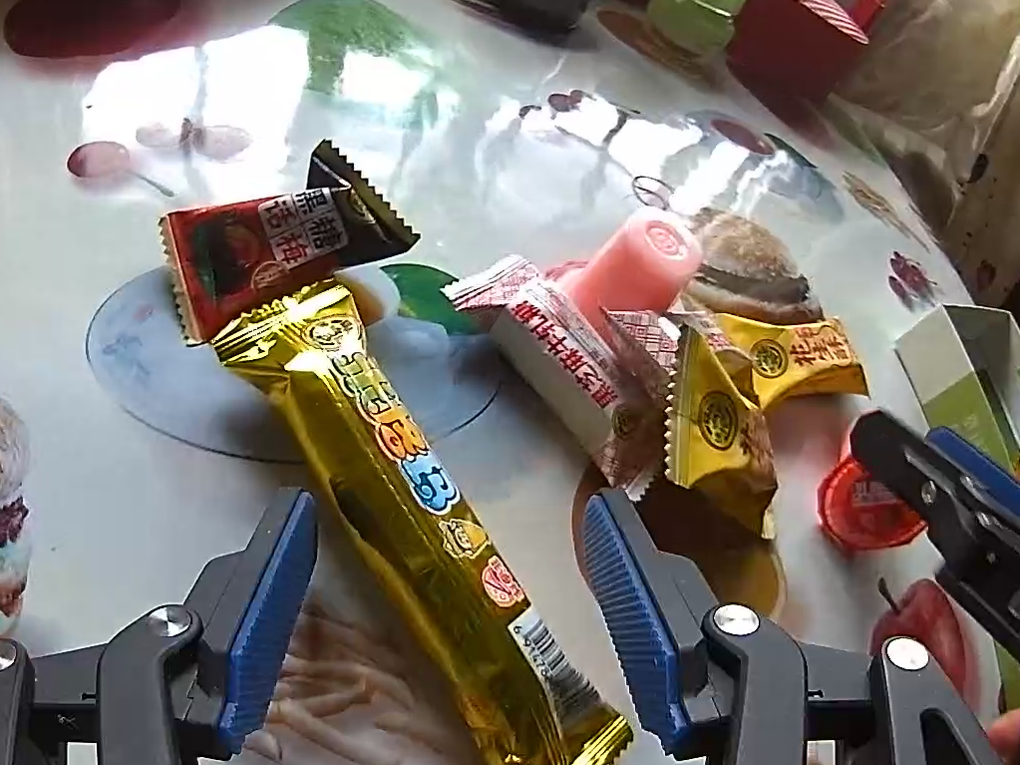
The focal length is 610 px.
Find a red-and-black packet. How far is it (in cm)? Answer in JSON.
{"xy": [271, 249], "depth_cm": 14.9}
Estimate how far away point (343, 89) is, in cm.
22.0
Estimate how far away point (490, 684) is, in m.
0.113
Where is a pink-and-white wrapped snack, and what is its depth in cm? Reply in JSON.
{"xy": [563, 343], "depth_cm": 15.8}
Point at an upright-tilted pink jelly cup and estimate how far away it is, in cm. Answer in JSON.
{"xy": [644, 259], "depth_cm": 15.9}
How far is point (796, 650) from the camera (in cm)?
6.7
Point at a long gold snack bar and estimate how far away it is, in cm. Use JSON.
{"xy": [419, 504], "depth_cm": 12.0}
